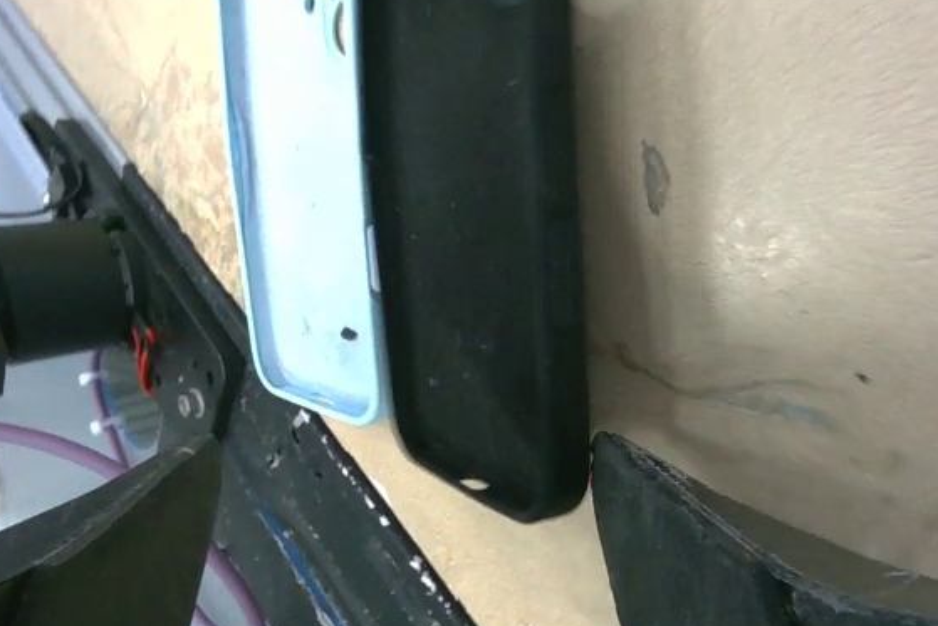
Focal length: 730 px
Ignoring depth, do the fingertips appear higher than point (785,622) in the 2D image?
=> Yes
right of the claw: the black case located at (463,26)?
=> Yes
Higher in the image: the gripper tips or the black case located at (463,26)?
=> The black case located at (463,26)
